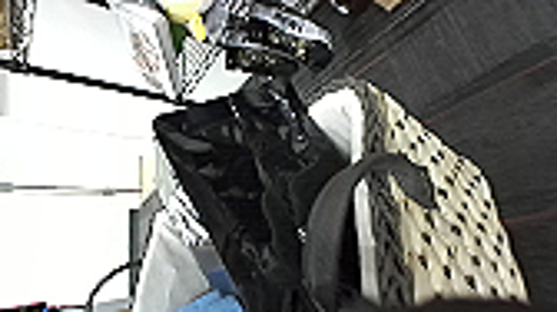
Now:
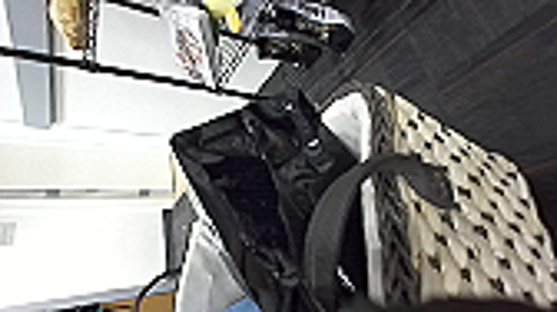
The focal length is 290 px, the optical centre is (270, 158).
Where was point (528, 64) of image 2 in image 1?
[514, 106]
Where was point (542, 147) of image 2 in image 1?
[521, 198]
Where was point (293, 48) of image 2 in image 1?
[266, 61]
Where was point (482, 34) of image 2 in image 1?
[468, 67]
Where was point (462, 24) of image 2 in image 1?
[448, 53]
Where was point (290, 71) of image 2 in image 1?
[267, 79]
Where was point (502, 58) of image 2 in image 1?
[487, 95]
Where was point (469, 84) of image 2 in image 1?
[450, 119]
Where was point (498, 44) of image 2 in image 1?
[484, 80]
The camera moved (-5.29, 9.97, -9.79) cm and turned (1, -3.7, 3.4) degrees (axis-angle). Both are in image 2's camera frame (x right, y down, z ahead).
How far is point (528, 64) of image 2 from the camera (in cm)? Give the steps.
In image 1: (514, 106)
Lens distortion: small
Corrected for the turn = (514, 106) rotated by (-1, 3.7, -3.4) degrees = (543, 93)
Parallax in y = 93 - 64 = 29 px
Pixels from centre = 93 - 158 = -65 px
Depth = (focal length · move down - pixels from centre · move ahead) / parallax = (290 · 9.97 - (-65) · (-9.79)) / 29 = (2891.3 - 636.35) / 29 = 2254.95 / 29 = 77.8 cm
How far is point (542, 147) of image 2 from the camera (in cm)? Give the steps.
In image 1: (521, 198)
Lens distortion: small
Corrected for the turn = (521, 198) rotated by (-1, 3.7, -3.4) degrees = (559, 189)
Parallax in y = 189 - 147 = 42 px
Pixels from centre = 189 - 158 = 31 px
Depth = (focal length · move down - pixels from centre · move ahead) / parallax = (290 · 9.97 - 31 · (-9.79)) / 42 = (2891.3 - (-303.49)) / 42 = 3194.79 / 42 = 76.1 cm
